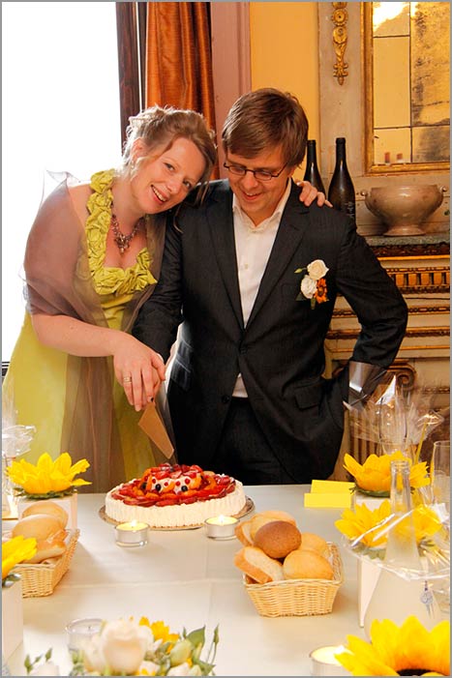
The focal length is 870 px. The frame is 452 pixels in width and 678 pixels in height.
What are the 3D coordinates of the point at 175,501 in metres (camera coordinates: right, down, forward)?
(-0.10, 0.33, 1.75)

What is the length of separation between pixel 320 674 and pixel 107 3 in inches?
129

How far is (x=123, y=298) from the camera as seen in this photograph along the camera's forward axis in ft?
7.83

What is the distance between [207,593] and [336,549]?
0.73ft

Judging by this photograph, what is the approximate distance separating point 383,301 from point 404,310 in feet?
0.25

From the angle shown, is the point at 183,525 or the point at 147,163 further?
the point at 147,163

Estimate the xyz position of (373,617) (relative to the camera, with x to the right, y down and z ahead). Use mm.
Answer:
(201, 380, 1191)

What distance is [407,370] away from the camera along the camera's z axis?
328cm

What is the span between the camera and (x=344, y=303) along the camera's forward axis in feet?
10.6

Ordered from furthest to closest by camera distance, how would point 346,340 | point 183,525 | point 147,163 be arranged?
1. point 346,340
2. point 147,163
3. point 183,525

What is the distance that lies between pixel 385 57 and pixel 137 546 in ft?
8.34

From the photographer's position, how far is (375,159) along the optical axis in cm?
356

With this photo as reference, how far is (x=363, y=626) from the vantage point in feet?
4.13

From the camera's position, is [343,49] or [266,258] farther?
[343,49]

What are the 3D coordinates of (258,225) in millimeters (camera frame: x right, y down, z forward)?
(92, -318, 2453)

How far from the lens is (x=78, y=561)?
1.56m

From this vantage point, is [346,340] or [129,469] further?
[346,340]

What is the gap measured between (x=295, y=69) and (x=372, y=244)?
2.71ft

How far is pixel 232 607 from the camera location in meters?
1.34

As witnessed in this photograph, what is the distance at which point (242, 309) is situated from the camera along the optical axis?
2.43 meters

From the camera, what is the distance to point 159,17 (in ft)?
11.1

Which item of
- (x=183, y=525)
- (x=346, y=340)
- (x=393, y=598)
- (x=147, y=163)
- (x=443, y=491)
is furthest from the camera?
(x=346, y=340)

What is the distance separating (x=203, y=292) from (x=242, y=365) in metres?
0.23
